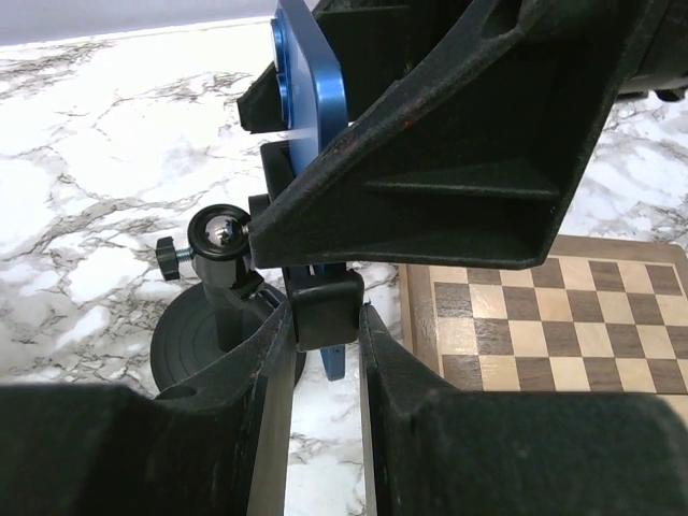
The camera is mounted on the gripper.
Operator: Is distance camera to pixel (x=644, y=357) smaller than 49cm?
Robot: yes
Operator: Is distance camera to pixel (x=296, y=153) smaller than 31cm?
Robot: yes
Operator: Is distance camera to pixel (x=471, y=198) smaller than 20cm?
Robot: yes
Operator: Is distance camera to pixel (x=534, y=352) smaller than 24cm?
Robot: no
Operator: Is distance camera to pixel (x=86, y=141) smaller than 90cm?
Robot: yes
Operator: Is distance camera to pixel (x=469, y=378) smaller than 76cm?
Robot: yes
